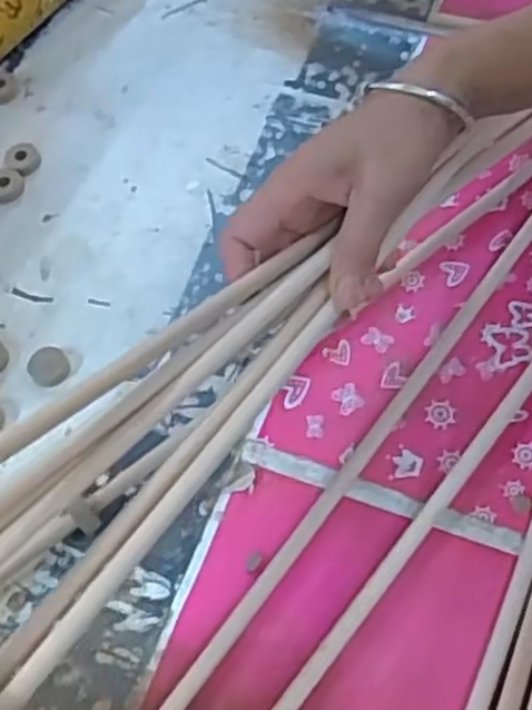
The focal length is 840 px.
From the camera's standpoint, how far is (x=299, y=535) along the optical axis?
0.490 metres

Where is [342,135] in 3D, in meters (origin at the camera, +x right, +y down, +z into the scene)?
(0.039, -0.112, 0.419)

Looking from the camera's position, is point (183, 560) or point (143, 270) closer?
point (183, 560)

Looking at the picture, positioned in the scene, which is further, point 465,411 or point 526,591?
point 465,411

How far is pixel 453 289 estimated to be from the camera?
54.8 cm

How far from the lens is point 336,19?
664 mm

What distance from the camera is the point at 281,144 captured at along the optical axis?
0.618m

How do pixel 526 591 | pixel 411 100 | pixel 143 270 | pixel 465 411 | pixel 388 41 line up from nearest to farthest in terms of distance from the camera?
pixel 411 100
pixel 526 591
pixel 465 411
pixel 143 270
pixel 388 41

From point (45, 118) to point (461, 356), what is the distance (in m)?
0.376

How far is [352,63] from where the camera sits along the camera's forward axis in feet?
2.102

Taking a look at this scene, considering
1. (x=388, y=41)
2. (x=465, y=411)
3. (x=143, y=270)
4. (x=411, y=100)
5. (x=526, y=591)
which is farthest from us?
(x=388, y=41)

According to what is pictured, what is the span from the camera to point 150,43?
2.243 feet

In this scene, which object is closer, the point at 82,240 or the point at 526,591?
the point at 526,591

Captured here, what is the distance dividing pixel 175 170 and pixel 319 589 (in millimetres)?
318

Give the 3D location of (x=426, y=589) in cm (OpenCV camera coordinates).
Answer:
(8.8, 12.7, 46.7)

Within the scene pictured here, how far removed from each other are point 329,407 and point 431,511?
0.293 ft

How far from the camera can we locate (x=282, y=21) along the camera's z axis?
676 mm

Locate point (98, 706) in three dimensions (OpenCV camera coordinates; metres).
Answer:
(-0.088, 0.185, 0.469)

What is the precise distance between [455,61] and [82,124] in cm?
34.7

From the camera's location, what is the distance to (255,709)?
0.457 m

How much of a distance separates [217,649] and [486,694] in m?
0.142

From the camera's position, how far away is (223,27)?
2.244 feet

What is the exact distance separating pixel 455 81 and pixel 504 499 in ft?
0.768
